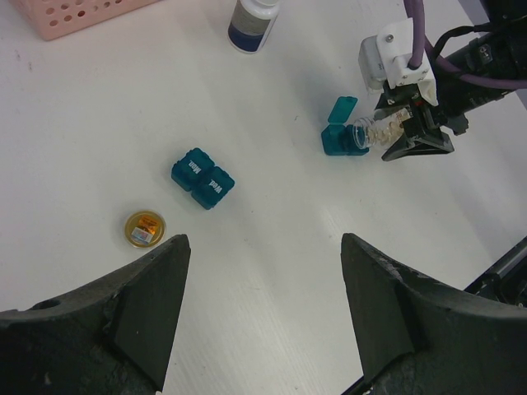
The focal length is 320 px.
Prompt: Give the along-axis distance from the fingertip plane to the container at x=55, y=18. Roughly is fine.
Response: Counting only the direction the gripper points, the container at x=55, y=18 is ahead of the jaw tips by 26cm.

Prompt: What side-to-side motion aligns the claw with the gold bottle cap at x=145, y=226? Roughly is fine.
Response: Centering the tool tip on the gold bottle cap at x=145, y=226 calls for a sideways translation of 11cm to the left.

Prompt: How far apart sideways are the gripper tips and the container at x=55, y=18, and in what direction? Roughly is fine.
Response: To line the gripper up with the container at x=55, y=18, it needs to move 21cm to the left.

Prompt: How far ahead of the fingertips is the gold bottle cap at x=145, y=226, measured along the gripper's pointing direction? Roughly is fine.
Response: For the fingertips to be even with the gold bottle cap at x=145, y=226, the arm must advance 9cm.

